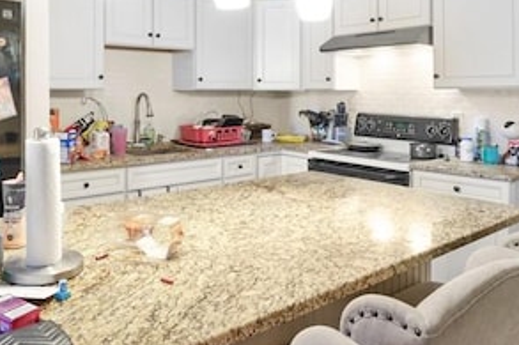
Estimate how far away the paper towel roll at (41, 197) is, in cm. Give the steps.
Opposite edges: (42, 128), (42, 266)
True size: about 30.7 cm
Size in pixels = 266 - 128 = 138 px
Focal length: about 520 px
Distance from the camera = focal length * true size / size in pixels = 520 * 30.7 / 138 = 115.7 cm
